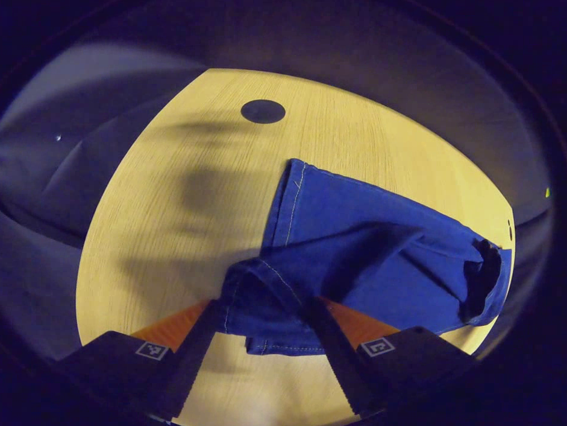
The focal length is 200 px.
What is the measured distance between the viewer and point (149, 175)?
6.78 inches

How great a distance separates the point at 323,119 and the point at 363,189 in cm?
12.9

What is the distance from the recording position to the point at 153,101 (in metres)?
0.224

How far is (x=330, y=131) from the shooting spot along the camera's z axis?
235 mm

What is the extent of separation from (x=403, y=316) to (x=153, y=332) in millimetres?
234

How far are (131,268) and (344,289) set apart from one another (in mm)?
206

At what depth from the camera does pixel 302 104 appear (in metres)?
0.243

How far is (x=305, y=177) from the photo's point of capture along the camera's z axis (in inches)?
7.73

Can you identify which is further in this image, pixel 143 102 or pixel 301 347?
pixel 143 102

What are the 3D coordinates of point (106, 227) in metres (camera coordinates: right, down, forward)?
(-0.191, 0.016, 0.143)

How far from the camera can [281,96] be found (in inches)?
9.52

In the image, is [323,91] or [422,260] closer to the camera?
[422,260]

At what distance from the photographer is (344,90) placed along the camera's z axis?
0.273 meters

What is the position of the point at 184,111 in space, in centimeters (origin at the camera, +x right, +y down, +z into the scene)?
(-13.5, -16.6, 21.1)

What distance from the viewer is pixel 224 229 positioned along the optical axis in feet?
0.550

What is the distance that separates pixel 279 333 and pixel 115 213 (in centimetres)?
21.5

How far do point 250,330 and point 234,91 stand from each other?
34.5 centimetres

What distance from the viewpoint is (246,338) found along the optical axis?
0.134 m

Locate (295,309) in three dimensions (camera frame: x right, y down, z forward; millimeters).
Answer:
(12, 92, 143)

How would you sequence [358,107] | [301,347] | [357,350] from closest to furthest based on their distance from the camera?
1. [357,350]
2. [301,347]
3. [358,107]

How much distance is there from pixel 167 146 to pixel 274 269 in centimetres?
19.7

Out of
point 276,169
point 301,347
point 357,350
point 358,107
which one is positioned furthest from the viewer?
point 358,107

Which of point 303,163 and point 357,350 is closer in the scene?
point 357,350
